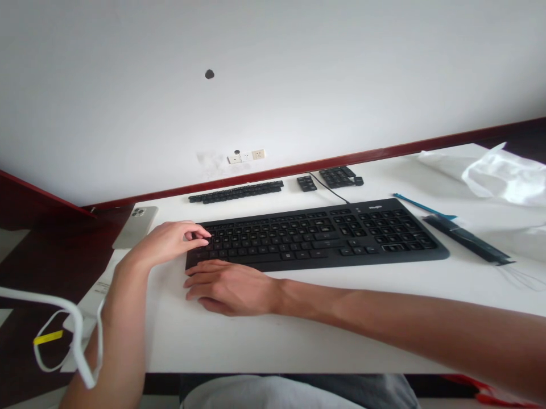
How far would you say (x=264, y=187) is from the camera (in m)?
0.466

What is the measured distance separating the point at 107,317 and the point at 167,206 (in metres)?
0.330

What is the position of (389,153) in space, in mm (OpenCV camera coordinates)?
(743, -453, 1406)

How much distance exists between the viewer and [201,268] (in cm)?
28.6

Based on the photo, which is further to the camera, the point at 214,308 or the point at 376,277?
the point at 376,277

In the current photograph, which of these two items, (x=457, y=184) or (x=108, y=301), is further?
(x=457, y=184)

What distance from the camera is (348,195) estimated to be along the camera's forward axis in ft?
1.416

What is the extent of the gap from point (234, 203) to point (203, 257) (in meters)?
0.184

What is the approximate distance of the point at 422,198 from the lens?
0.420 metres

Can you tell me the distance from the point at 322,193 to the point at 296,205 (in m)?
0.074

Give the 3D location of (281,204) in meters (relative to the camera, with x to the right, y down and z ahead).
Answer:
(0.016, -0.001, 0.418)

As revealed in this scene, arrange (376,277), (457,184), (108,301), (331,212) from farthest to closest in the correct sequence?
(457,184), (331,212), (376,277), (108,301)

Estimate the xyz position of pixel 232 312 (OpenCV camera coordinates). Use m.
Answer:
(-0.059, 0.207, 0.251)

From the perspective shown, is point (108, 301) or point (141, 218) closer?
point (108, 301)

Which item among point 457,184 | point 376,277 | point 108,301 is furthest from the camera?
point 457,184

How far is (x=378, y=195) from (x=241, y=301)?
1.229 feet

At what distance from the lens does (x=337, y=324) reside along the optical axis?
0.240 m

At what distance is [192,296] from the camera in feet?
0.866

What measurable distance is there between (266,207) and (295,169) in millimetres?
1052

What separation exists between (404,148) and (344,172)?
1.179 metres

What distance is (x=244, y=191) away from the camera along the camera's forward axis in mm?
461

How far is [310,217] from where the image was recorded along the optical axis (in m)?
0.384

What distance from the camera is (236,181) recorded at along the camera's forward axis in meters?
1.329
